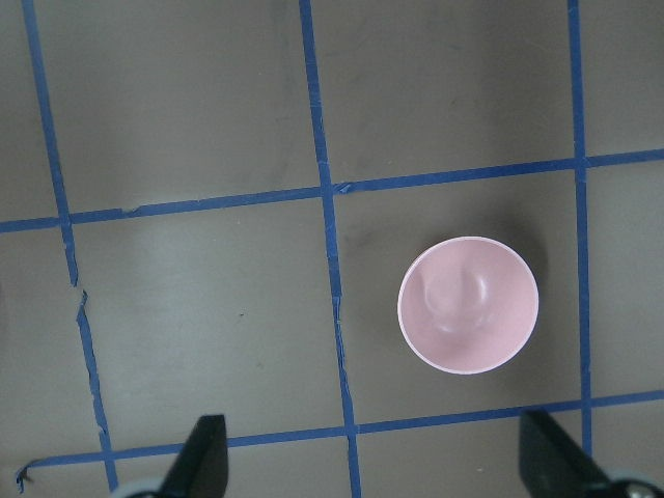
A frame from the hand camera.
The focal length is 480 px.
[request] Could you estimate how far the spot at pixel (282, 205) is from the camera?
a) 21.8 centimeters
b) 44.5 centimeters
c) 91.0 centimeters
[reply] b
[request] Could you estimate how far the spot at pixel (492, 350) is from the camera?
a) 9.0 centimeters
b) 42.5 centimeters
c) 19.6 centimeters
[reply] b
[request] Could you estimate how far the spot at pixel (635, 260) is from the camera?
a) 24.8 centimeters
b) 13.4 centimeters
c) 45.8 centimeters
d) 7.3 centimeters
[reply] c
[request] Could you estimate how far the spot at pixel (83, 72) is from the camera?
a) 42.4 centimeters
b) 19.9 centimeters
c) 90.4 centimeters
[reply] a
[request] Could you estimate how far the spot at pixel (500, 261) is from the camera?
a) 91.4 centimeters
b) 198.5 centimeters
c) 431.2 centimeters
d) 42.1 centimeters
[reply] d
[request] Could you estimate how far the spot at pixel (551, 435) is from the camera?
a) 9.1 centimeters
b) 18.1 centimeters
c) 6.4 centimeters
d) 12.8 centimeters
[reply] d
